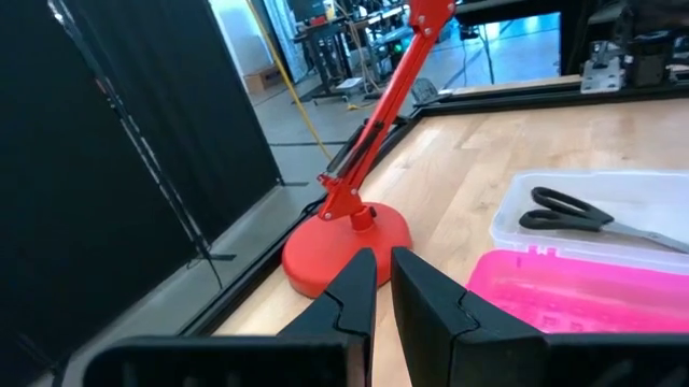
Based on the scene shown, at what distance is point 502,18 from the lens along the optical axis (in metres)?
1.03

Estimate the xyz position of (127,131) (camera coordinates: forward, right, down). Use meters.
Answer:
(1.792, -1.138, -0.342)

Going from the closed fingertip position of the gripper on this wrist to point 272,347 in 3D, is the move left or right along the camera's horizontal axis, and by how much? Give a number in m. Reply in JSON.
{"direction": "left", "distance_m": 0.018}

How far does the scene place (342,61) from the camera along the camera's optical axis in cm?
433.2

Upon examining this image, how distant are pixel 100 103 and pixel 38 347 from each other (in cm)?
114.5

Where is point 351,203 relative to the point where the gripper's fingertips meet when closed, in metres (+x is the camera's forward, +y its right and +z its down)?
(0.267, -0.006, -0.013)

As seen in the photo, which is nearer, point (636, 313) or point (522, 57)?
point (636, 313)

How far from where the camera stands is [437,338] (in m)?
0.07

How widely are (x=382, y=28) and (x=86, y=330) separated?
428.8 centimetres

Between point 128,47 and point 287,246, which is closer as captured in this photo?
point 287,246

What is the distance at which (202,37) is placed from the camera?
7.107ft

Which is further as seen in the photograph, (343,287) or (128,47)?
(128,47)

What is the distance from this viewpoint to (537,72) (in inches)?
109.68

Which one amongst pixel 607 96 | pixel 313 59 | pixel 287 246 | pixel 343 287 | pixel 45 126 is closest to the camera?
pixel 343 287

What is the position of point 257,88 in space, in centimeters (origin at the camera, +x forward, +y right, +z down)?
(500.1, -128.6, -156.8)

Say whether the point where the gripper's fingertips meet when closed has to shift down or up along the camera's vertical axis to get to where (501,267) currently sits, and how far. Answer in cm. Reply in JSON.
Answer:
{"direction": "down", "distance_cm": 4.2}

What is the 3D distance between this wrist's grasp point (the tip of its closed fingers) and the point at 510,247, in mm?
250

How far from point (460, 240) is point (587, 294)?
0.13m

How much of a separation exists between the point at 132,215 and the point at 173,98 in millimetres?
707

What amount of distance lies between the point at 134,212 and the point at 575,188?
2013 millimetres

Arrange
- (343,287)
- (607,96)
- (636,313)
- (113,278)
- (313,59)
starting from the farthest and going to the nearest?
(313,59) > (113,278) > (607,96) > (636,313) > (343,287)

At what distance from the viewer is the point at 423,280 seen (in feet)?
0.27

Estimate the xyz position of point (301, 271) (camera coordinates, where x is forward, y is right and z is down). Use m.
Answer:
(0.365, -0.047, 0.077)

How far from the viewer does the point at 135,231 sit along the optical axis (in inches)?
72.86

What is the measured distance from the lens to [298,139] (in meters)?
3.65

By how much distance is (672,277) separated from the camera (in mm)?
238

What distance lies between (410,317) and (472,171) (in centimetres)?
44.4
